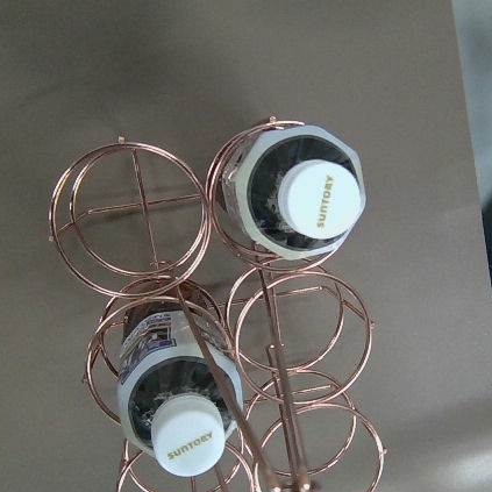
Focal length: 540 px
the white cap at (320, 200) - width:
4 centimetres
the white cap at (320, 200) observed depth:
24 centimetres
